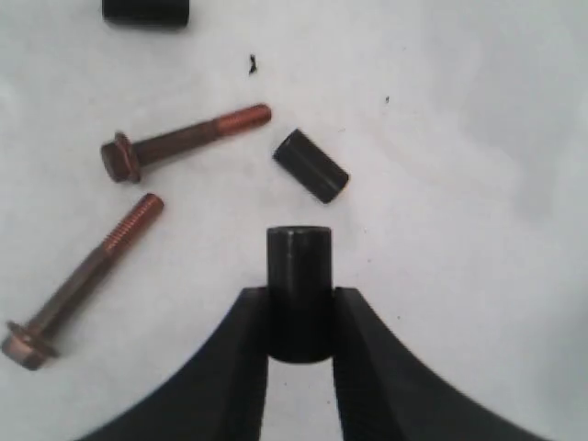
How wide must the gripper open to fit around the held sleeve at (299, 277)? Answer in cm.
I'd say 1.5 centimeters.

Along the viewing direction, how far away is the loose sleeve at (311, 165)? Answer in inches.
It's 8.4 inches away.

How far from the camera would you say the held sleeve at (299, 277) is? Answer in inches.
It's roughly 4.2 inches from the lens.

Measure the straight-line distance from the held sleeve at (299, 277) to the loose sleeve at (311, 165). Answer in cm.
~11.3 centimeters

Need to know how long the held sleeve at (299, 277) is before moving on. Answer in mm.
32 millimeters or so.

